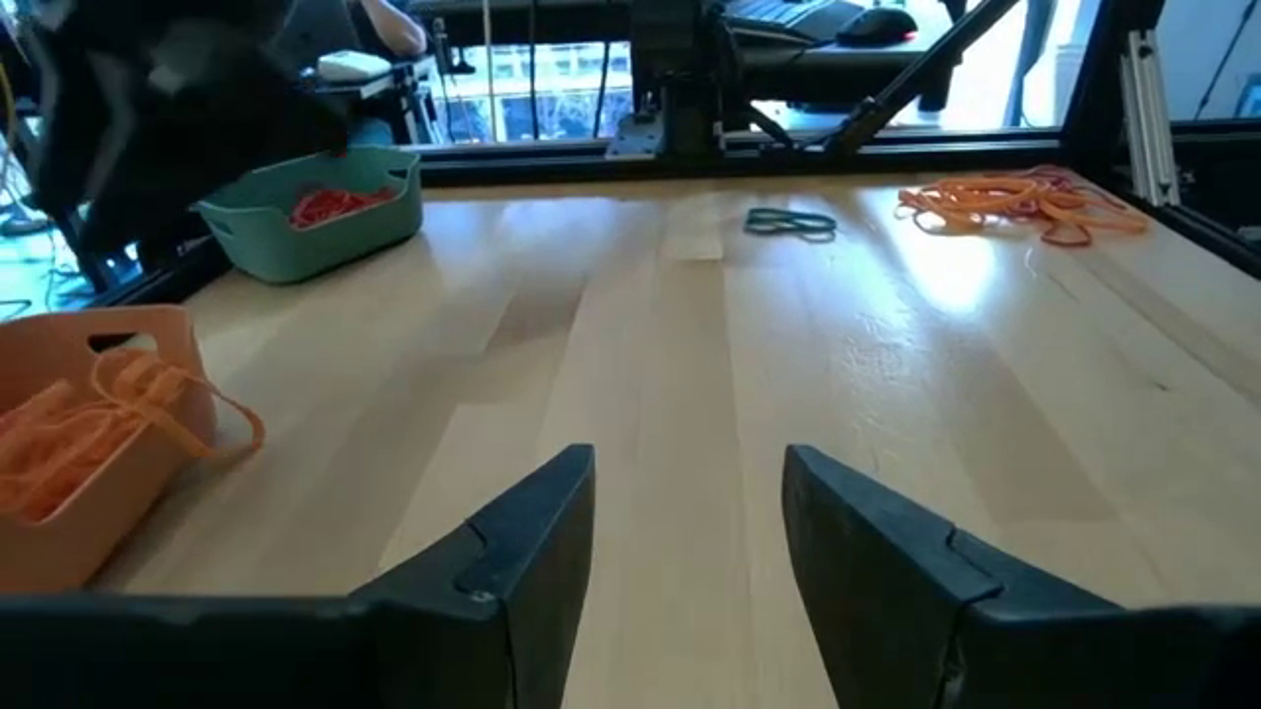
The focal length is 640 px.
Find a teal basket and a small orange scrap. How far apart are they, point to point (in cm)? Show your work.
Teal basket: at (278, 253), depth ≈ 43.4 cm
Small orange scrap: at (1045, 195), depth ≈ 49.2 cm
Difference across the image ≈ 56.5 cm
Depth difference = 49.2 - 43.4 = 5.8 cm
Total distance = √(difference across the image² + depth difference²) = √(56.5² + 5.8²) = 56.8 cm
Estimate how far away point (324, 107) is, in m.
0.23
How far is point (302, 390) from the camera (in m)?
0.34
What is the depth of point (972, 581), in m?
0.06
